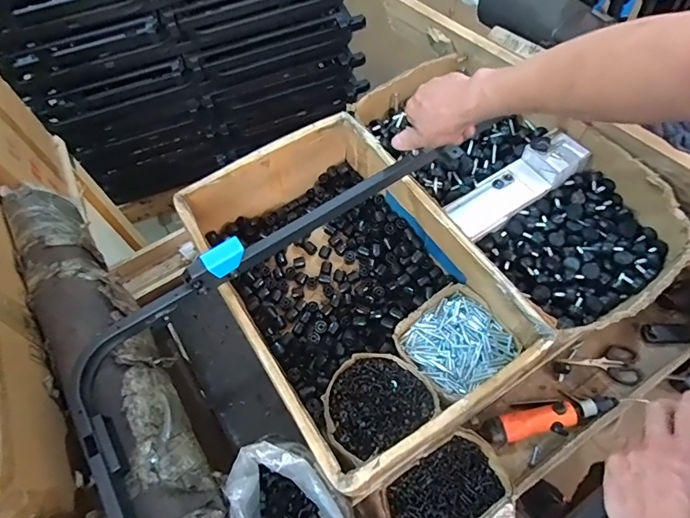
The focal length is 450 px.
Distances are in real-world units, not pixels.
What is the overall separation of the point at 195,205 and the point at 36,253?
243mm

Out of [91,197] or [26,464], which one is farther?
[91,197]

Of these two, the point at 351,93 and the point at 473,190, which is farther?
the point at 351,93

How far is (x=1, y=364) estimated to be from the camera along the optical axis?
52.3 cm

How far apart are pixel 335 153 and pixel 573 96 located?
50.0 centimetres

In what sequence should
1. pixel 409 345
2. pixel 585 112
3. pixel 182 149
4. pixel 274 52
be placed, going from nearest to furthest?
pixel 585 112 < pixel 409 345 < pixel 274 52 < pixel 182 149

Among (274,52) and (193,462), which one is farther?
(274,52)

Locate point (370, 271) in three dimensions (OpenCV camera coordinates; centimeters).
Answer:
(4.7, 2.4, 81.8)

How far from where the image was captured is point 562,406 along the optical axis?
70.7 cm

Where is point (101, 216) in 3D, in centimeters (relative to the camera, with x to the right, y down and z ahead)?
(-65.7, -11.6, 121.2)

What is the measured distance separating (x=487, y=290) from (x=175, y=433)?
1.583ft

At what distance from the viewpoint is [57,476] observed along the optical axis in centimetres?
54.4

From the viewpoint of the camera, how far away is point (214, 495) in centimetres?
54.7

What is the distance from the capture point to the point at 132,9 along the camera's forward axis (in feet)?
3.855

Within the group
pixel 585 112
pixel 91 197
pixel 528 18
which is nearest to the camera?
pixel 585 112

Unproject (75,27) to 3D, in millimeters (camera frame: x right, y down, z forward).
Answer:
(-711, -608, 1182)

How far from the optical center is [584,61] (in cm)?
40.8

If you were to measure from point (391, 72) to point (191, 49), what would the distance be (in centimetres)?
102.4

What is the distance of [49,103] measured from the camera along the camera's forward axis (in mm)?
1343

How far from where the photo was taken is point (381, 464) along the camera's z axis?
1.736ft

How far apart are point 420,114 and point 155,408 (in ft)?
1.673

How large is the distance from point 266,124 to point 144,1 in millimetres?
546

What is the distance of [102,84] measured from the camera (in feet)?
4.338
